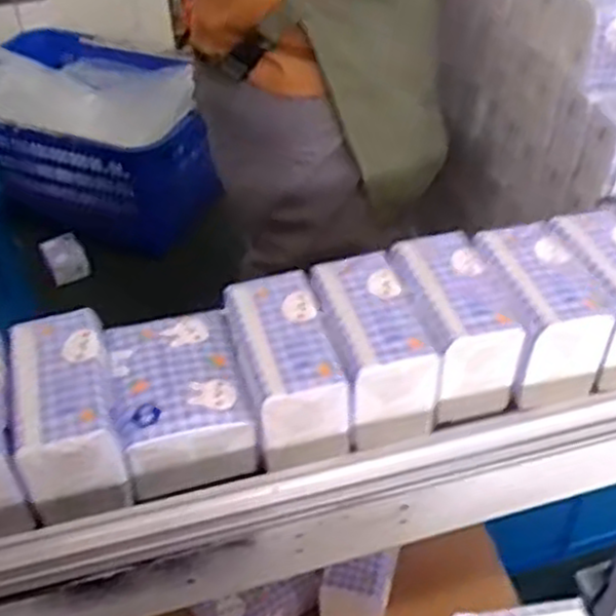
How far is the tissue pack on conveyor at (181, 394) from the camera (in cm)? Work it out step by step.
Endpoints: (156, 320), (200, 487)
True size ≈ 12.6 cm
Apparent size = √((200 − 156)² + (487 − 320)²) = 173 px
Focal length ≈ 790 px
Depth = focal length × true size ÷ apparent size = 790 × 12.6 ÷ 173 = 57.5 cm
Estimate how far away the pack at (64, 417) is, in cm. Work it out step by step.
Endpoints: (42, 318), (79, 518)
True size ≈ 14.1 cm
Apparent size = √((79 − 42)² + (518 − 318)²) = 203 px
Depth = focal length × true size ÷ apparent size = 790 × 14.1 ÷ 203 = 54.9 cm
